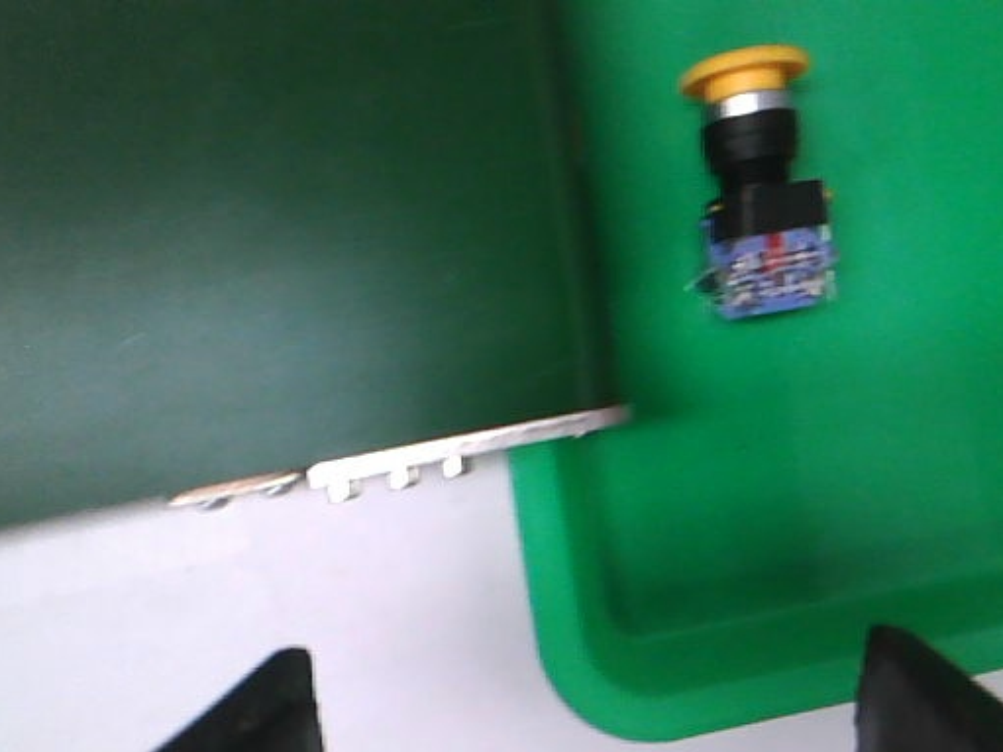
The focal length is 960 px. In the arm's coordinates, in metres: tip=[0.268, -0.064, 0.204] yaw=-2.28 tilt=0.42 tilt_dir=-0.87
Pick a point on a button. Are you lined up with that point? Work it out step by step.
Button: pixel (756, 187)
Going straight down, the gripper lands at: (562, 589)
Offset right in the image ≈ 0.059 m
Offset up in the image ≈ 0.117 m
Image right, in the arm's axes = (cos(yaw), sin(yaw)) = (cos(-2.28), sin(-2.28)) = (-0.651, -0.759)
Image up, in the arm's axes = (-sin(yaw), cos(yaw)) = (0.759, -0.651)
Move = offset right × image right + offset up × image up = 0.059 × (-0.651, -0.759) + 0.117 × (0.759, -0.651) = (0.050, -0.121) m
Target = tip + move = (0.268, -0.064) + (0.050, -0.121) = (0.318, -0.185) m
Distance to move = √(0.050² + (-0.121)²) = 0.131 m
Lined up (within 0.02 m)? 0.131 ≥ 0.02, so no
